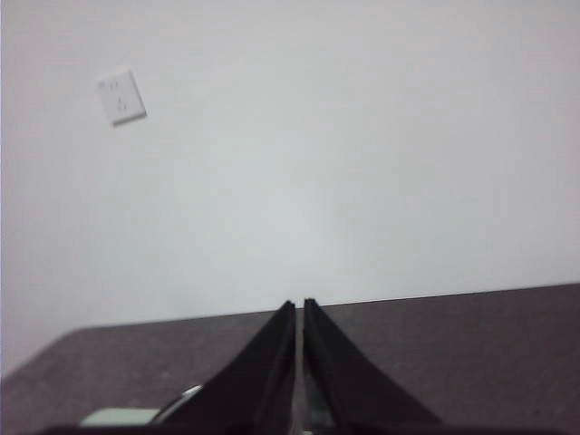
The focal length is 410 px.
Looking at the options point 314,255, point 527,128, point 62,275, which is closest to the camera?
point 527,128

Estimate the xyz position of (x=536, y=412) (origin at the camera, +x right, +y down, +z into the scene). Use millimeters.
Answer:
(282, 233, 484)

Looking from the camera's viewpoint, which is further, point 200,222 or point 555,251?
point 200,222

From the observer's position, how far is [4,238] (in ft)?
3.410

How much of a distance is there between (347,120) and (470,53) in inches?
8.88

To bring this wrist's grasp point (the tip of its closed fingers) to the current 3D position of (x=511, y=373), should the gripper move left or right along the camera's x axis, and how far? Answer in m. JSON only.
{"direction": "right", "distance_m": 0.287}

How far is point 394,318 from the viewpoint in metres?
0.747

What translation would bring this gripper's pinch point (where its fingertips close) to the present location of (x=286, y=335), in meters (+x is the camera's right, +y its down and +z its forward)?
(-0.003, -0.001, -0.026)

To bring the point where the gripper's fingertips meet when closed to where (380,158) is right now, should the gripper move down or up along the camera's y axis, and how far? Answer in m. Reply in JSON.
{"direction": "up", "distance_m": 0.136}

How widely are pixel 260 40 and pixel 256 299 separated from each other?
0.529m

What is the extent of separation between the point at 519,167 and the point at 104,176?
32.63 inches

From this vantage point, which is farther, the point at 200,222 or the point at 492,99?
the point at 200,222

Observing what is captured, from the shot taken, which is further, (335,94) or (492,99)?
(335,94)

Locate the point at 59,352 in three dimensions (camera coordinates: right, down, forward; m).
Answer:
(-0.548, 0.316, 0.946)

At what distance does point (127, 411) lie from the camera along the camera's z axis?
1.763 feet

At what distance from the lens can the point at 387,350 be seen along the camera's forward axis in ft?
2.185

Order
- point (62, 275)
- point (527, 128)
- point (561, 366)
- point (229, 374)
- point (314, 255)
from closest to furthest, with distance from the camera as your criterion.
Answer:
point (229, 374) < point (561, 366) < point (527, 128) < point (314, 255) < point (62, 275)

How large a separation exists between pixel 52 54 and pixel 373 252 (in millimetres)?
782

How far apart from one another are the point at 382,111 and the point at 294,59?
187 millimetres

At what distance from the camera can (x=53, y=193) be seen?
956 mm

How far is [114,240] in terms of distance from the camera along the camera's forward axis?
3.123 feet

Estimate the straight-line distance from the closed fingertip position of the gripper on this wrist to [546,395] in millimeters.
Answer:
525

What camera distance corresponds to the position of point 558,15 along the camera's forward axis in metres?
0.618

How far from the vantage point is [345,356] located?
0.285 feet

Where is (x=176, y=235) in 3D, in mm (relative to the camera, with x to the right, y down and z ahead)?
(-268, 42, 907)

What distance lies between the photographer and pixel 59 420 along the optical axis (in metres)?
0.699

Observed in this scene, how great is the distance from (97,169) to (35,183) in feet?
0.584
